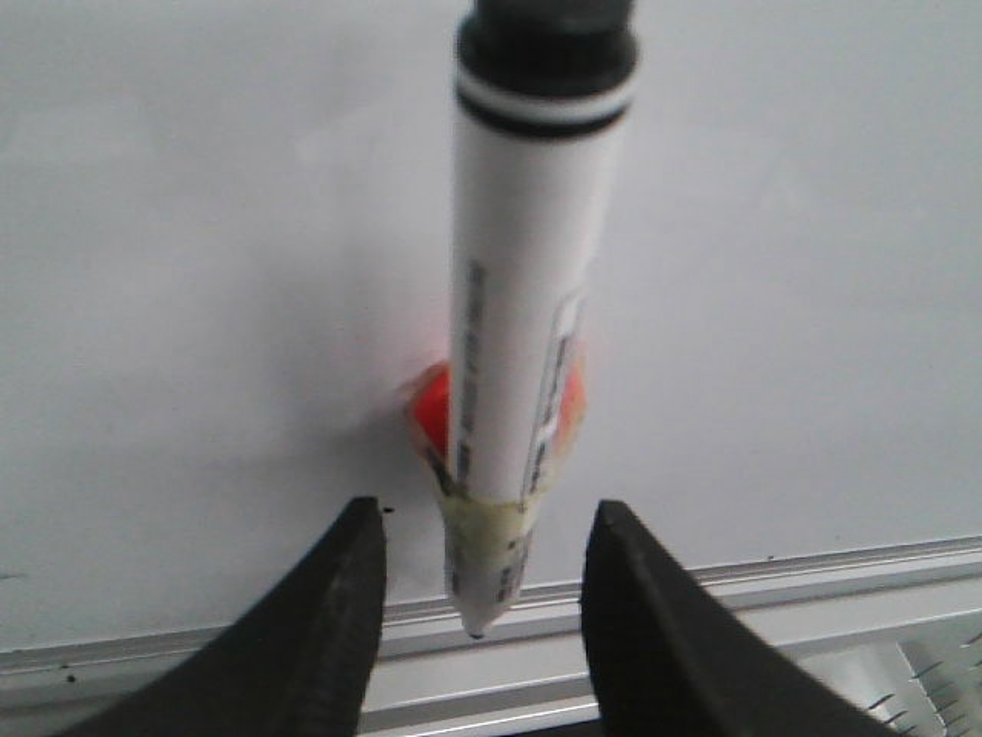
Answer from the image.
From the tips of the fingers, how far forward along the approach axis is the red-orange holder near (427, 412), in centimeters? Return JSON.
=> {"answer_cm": 1.2}
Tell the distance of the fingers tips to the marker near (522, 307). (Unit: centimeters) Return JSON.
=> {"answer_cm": 5.6}
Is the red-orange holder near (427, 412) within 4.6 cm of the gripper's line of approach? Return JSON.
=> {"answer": true}
